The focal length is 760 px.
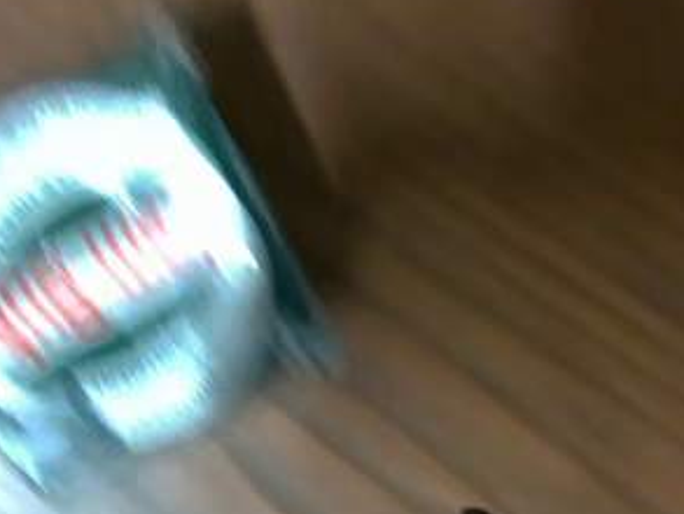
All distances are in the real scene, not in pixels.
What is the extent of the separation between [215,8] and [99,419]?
82mm

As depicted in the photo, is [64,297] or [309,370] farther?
[309,370]

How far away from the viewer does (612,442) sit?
0.171 metres

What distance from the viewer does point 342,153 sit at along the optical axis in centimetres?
15.6

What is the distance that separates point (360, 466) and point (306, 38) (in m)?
0.089

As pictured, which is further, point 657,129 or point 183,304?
point 657,129

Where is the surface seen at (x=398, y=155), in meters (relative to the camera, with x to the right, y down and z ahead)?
(0.011, -0.020, 0.158)

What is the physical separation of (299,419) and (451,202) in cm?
5.5

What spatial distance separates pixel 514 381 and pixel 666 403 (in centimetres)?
3.4

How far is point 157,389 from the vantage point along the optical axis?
12.2 cm

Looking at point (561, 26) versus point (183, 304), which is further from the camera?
point (561, 26)

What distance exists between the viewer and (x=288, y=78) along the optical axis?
0.153m

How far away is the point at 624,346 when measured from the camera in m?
0.169

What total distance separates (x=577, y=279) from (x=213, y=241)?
0.085m

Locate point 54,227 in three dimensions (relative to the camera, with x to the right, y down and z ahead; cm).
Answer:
(-4.4, -0.5, 11.1)

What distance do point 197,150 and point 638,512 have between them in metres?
0.128

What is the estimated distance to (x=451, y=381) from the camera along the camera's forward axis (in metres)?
0.164

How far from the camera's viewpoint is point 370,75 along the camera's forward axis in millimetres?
156

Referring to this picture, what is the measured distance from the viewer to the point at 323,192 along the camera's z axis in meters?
0.156

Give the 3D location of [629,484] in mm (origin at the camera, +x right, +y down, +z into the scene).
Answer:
(63, 50, 172)

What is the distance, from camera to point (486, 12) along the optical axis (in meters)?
0.158
